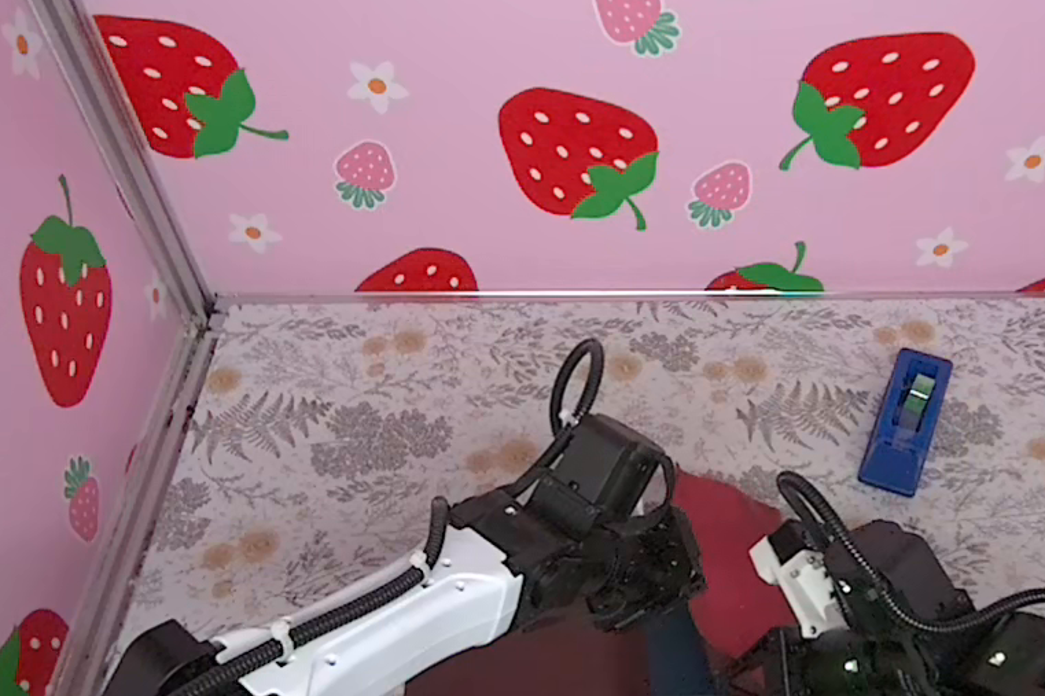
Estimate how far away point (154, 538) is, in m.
1.031
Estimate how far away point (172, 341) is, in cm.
125.3
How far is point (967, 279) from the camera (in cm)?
126.6
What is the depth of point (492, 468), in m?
1.084
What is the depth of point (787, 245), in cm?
122.6
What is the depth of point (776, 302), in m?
1.249
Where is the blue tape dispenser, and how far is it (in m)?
(898, 444), 1.020 m
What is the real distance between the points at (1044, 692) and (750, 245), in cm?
74.5
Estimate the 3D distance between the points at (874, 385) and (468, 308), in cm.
49.7
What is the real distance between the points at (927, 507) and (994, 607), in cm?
42.3
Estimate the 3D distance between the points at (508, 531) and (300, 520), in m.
0.500
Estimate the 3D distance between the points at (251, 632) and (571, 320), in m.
0.771
